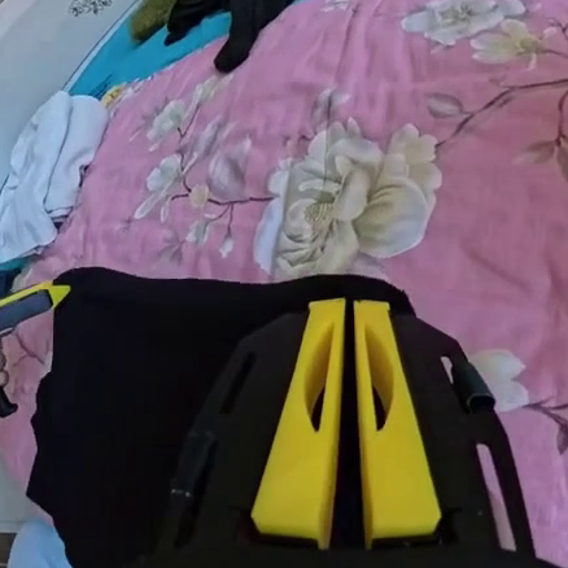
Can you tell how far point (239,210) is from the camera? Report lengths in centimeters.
37.8 centimeters
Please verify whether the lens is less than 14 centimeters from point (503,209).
no
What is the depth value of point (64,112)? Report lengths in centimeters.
63.1 centimeters
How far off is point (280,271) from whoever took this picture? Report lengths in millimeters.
315 millimeters
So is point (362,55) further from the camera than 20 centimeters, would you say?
yes
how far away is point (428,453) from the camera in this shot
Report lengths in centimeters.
6.4 centimeters
